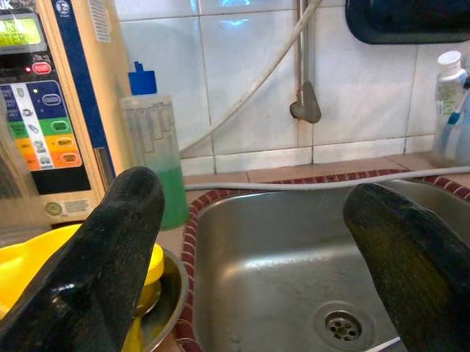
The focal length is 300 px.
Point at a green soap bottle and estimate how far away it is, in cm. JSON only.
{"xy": [147, 110], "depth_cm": 33.4}
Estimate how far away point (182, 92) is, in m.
0.511
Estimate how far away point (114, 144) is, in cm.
34.9
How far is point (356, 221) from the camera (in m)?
0.097
